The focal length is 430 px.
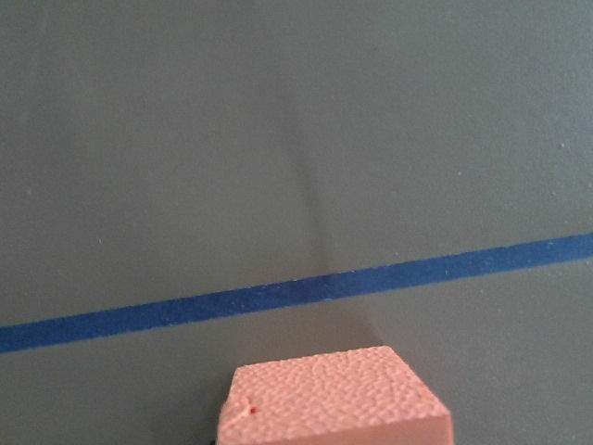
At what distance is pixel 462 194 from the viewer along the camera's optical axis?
16.6 centimetres

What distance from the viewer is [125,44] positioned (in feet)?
0.527

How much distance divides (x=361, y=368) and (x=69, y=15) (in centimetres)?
16.6

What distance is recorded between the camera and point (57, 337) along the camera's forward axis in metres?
0.159

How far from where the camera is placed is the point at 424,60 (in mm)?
166

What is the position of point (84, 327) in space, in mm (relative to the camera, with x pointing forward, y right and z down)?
(159, -79, 38)

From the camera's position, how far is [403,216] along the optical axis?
6.50 inches

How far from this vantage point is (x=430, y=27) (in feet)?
0.545

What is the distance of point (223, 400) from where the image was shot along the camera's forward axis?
0.162 meters

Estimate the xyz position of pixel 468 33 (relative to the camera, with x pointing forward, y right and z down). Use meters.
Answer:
(0.167, 0.066, -0.074)

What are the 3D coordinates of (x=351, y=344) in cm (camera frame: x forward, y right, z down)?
(16.4, 2.1, 4.5)

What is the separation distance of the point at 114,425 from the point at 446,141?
16.4cm

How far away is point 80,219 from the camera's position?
16.0cm

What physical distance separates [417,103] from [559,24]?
6.5 centimetres

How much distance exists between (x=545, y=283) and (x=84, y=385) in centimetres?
17.9

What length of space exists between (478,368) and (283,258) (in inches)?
3.40

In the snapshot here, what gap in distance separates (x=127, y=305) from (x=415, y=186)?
11.7cm

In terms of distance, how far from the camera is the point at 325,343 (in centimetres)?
16.4
